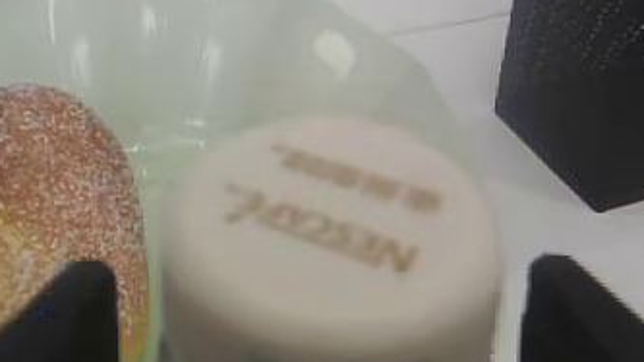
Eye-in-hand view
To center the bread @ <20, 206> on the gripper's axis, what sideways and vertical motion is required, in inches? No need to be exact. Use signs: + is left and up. 3, -2
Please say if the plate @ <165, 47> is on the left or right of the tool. left
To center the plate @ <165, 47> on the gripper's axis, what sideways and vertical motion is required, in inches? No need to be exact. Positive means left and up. 2, -2
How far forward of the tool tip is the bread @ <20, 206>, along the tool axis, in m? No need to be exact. 0.12
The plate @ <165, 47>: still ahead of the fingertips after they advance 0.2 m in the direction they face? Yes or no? Yes
